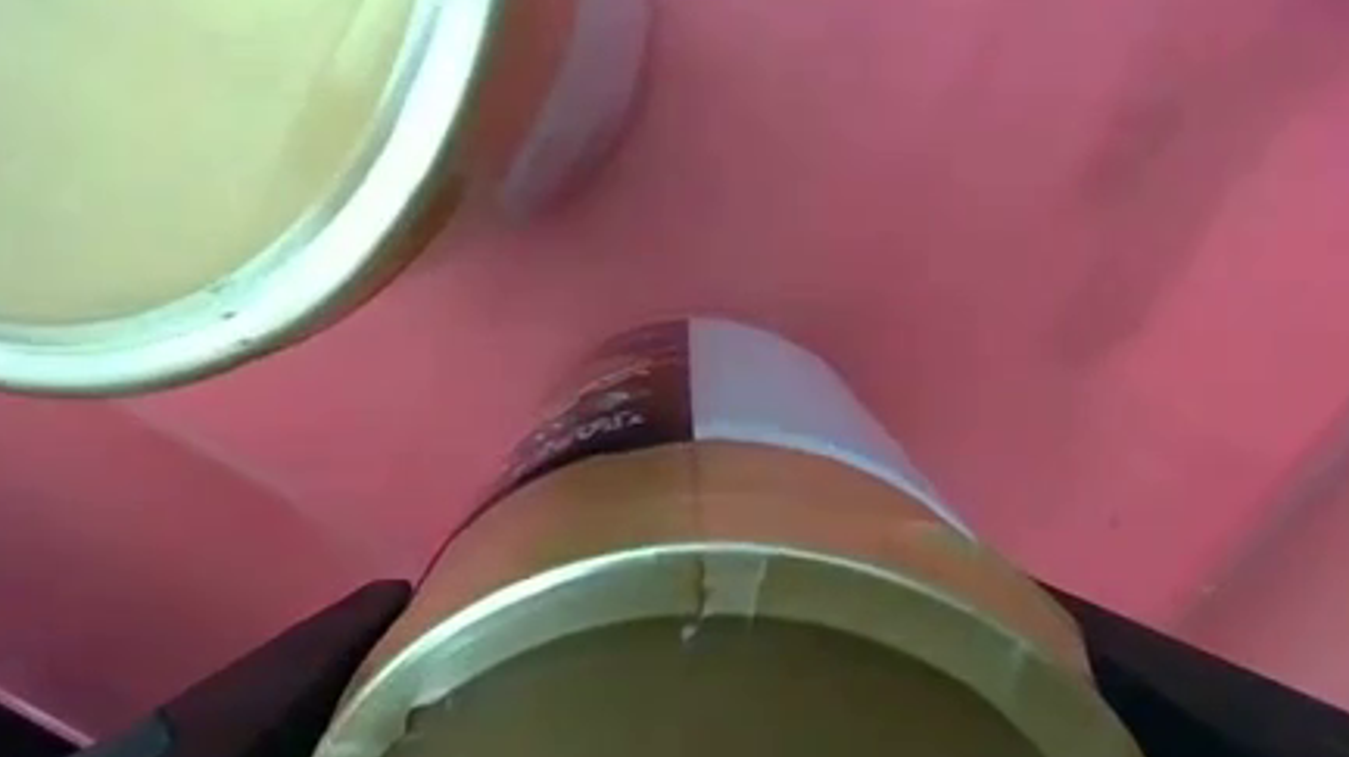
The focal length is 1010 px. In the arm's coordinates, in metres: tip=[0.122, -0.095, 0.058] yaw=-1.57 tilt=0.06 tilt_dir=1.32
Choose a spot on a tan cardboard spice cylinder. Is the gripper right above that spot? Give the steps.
Tan cardboard spice cylinder: at (721, 755)
Spot straight below the gripper: (680, 628)
Error right in the image: about 0.001 m
Error up in the image: about 0.015 m, after correcting for the viewing angle (in raw pixels, the point is below the landing spot)
Image right, in the arm's axes = (cos(yaw), sin(yaw)) = (cos(-1.57), sin(-1.57)) = (0.001, -1.000)
Image up, in the arm's axes = (-sin(yaw), cos(yaw)) = (1.000, 0.001)
Move = error right * image right + error up * image up = 0.001 * (0.001, -1.000) + 0.015 * (1.000, 0.001) = (0.015, -0.001) m
New position = tip + move = (0.122, -0.095) + (0.015, -0.001) = (0.137, -0.096) m
Length of the move = sqrt(0.015^2 + (-0.001)^2) = 0.015 m
Lined up (within 0.02 m)? 0.015 < 0.02, so yes
